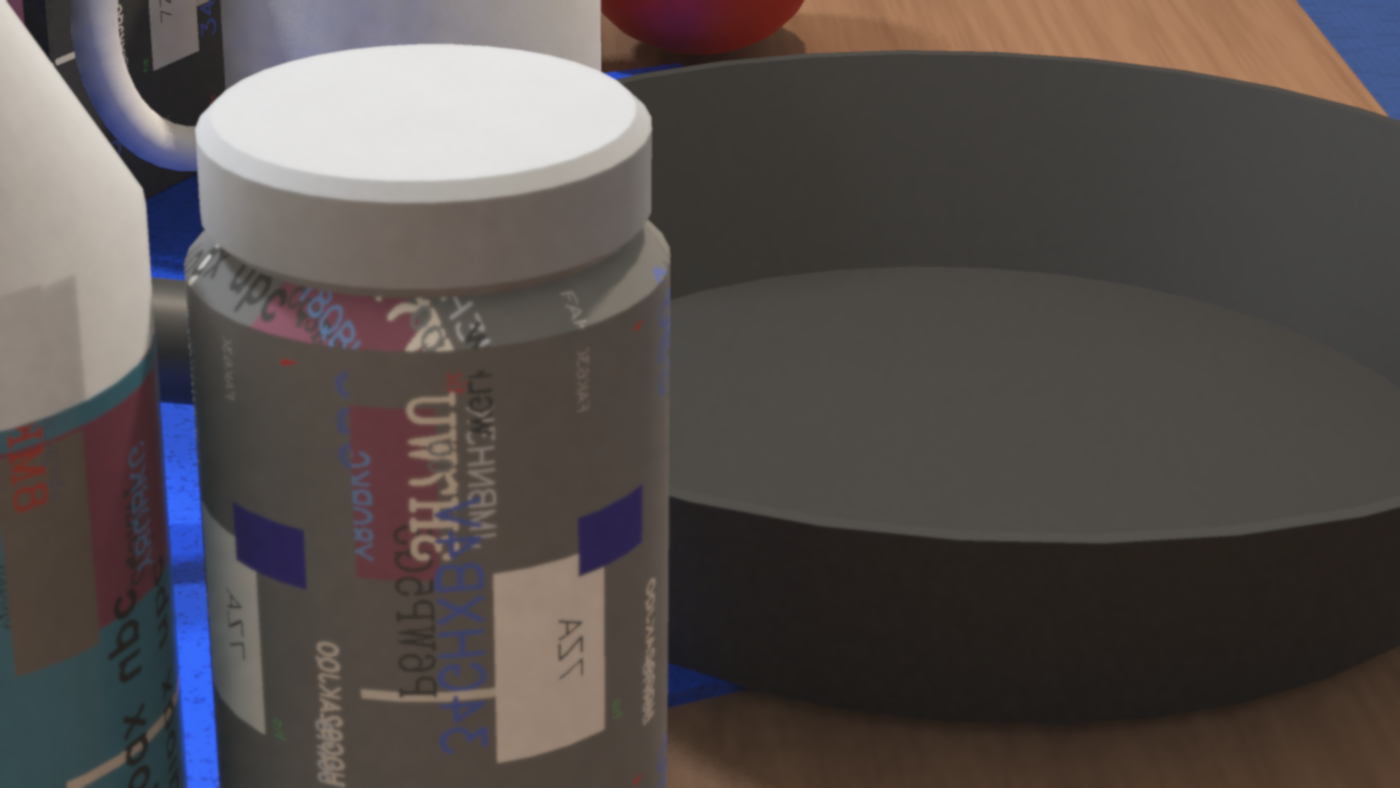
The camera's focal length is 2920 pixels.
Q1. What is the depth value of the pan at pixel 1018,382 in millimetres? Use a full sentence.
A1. By my estimate, the pan at pixel 1018,382 is 585 mm from the camera.

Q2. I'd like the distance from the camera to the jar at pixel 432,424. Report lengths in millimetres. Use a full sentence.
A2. By my estimate, the jar at pixel 432,424 is 354 mm from the camera.

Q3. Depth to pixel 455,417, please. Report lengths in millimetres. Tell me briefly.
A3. Looking through the camera, pixel 455,417 is about 354 mm away.

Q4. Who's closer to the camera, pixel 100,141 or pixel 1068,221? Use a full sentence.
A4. Of pixel 100,141 and pixel 1068,221, the one in front from the camera's view is pixel 100,141.

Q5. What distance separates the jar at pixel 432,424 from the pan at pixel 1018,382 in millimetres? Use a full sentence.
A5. The pan at pixel 1018,382 lies at a distance from the jar at pixel 432,424 of about 251 mm.

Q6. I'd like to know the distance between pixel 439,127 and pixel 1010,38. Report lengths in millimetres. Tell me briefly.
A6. The distance of pixel 439,127 from pixel 1010,38 is about 475 mm.

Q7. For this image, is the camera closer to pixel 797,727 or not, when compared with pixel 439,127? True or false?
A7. False

